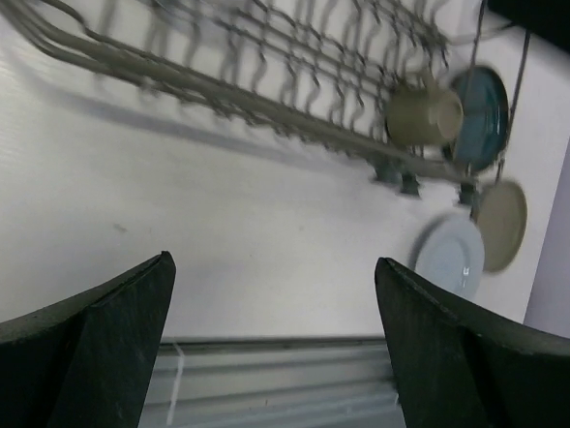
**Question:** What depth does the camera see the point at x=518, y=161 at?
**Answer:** around 22.7in

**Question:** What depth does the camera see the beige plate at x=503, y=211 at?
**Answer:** around 22.1in

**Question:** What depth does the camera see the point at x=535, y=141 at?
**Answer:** around 23.5in

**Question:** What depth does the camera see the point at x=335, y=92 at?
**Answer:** around 14.3in

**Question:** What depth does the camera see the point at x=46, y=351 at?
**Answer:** around 2.9in

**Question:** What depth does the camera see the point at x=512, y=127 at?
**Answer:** around 21.7in

